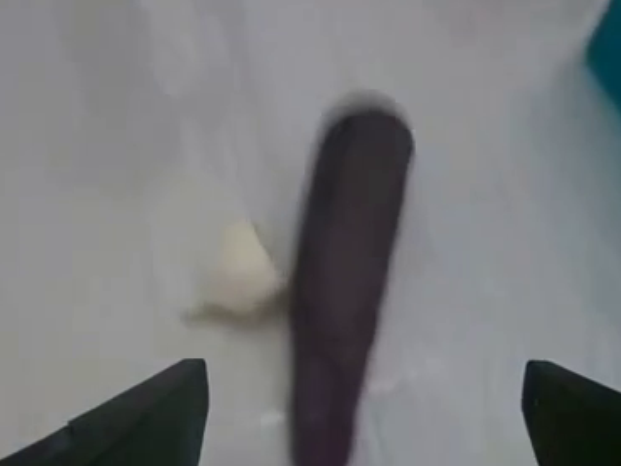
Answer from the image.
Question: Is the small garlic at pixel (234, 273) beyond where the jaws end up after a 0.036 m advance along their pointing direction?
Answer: yep

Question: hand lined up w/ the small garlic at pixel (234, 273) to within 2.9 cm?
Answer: nope

